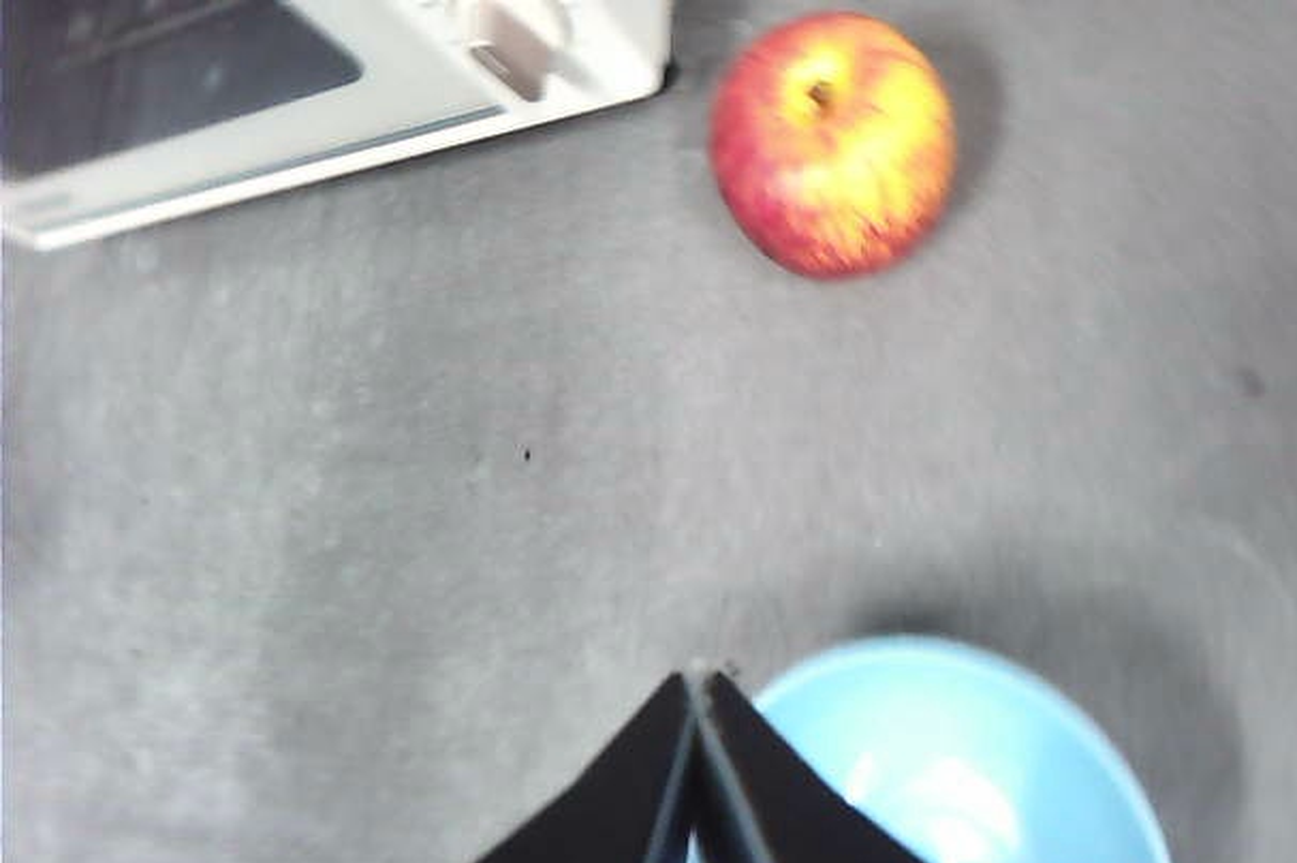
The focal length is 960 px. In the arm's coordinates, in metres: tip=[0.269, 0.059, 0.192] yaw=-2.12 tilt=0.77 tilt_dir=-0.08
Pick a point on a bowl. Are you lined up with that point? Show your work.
Bowl: pixel (964, 774)
Spot straight below the gripper: (923, 759)
Offset right in the picture ≈ 0.012 m
Offset up in the picture ≈ -0.004 m
Picture right, in the arm's axes = (cos(yaw), sin(yaw)) = (cos(-2.12), sin(-2.12)) = (-0.522, -0.853)
Picture up, in the arm's axes = (-sin(yaw), cos(yaw)) = (0.853, -0.522)
Move = offset right · picture right + offset up · picture up = 0.012 · (-0.522, -0.853) + (-0.004) · (0.853, -0.522) = (-0.010, -0.008) m
New position = tip + move = (0.269, 0.059) + (-0.010, -0.008) = (0.259, 0.051) m
Length of the move = √((-0.010)² + (-0.008)²) = 0.013 m
Lined up (within 0.02 m)? 0.013 < 0.02, so yes
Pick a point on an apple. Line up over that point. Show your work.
Apple: pixel (830, 142)
Spot straight below the gripper: (923, 759)
Offset right in the picture ≈ -0.007 m
Offset up in the picture ≈ 0.174 m
Picture right, in the arm's axes = (cos(yaw), sin(yaw)) = (cos(-2.12), sin(-2.12)) = (-0.522, -0.853)
Picture up, in the arm's axes = (-sin(yaw), cos(yaw)) = (0.853, -0.522)
Move = offset right · picture right + offset up · picture up = -0.007 · (-0.522, -0.853) + 0.174 · (0.853, -0.522) = (0.152, -0.085) m
New position = tip + move = (0.269, 0.059) + (0.152, -0.085) = (0.421, -0.026) m
Length of the move = √(0.152² + (-0.085)²) = 0.174 m
Lined up already (within 0.02 m)? 0.174 ≥ 0.02, so no
